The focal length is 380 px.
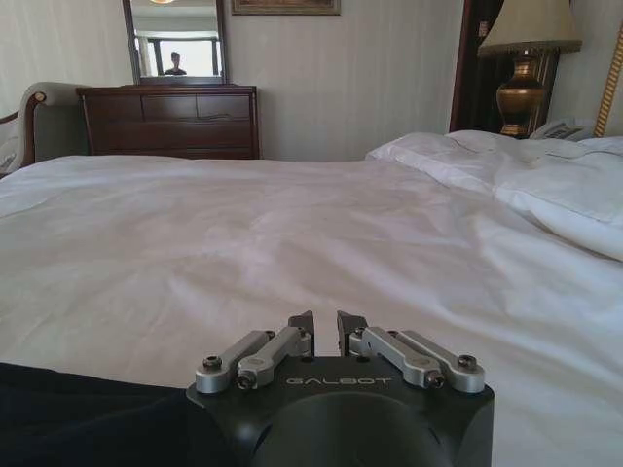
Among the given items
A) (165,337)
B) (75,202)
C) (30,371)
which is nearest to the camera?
(30,371)

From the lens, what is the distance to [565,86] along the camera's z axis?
188.2 cm

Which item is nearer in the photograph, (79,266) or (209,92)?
(79,266)

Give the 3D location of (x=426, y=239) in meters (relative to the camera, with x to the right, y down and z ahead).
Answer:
(0.157, 0.005, 0.500)

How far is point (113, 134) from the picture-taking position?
2560 millimetres

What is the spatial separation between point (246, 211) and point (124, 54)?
2.862 metres

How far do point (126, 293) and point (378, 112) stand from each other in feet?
9.960

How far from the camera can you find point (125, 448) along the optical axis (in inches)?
7.71

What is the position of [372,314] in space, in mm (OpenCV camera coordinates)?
(60, 72, 347)

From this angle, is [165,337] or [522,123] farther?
[522,123]

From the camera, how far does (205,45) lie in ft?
9.262

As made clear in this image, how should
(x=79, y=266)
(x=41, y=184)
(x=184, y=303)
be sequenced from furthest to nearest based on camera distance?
(x=41, y=184) > (x=79, y=266) > (x=184, y=303)

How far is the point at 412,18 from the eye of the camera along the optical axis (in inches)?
114.16

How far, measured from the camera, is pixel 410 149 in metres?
1.146

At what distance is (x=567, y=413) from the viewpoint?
0.251 m

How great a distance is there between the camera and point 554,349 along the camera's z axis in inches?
12.23

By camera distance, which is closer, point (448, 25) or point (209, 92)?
point (209, 92)

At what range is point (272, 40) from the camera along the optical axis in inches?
113.34

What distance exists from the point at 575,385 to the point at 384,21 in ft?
10.405

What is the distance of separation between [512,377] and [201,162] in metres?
0.945

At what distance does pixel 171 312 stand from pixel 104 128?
2.645 m

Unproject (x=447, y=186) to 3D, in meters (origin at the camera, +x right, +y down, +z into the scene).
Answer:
(0.302, -0.106, 0.820)

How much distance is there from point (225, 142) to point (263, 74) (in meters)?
0.727
